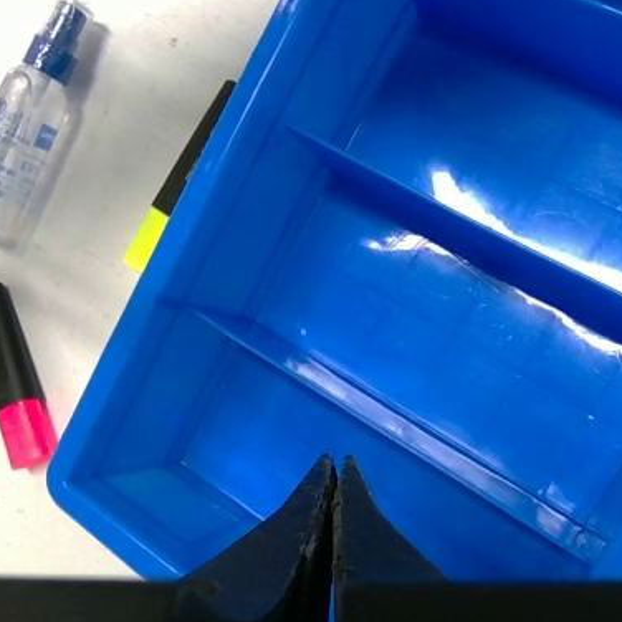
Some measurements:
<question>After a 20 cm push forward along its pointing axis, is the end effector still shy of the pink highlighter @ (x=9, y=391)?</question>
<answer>no</answer>
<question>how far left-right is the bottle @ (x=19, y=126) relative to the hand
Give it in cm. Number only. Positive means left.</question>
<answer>17.8</answer>
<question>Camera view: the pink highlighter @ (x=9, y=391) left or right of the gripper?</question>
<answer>left</answer>
